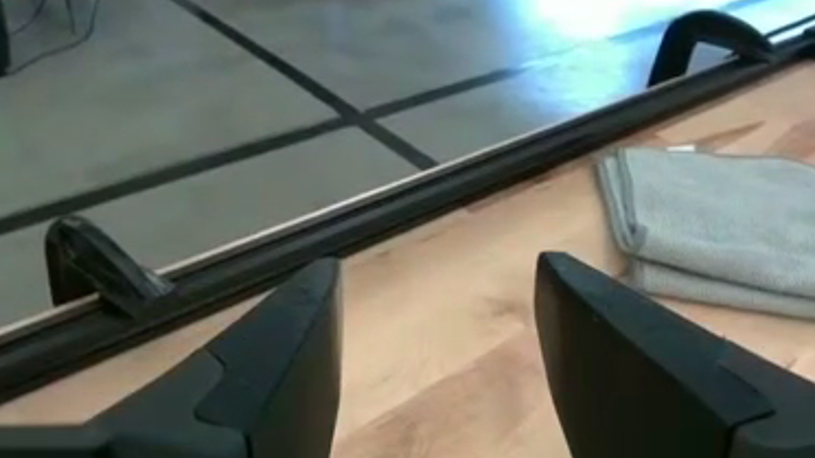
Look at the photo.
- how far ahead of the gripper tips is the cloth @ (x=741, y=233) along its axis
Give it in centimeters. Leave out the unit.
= 27.6
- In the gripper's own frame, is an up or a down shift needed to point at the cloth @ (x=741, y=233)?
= down
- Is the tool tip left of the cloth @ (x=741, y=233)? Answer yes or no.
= yes
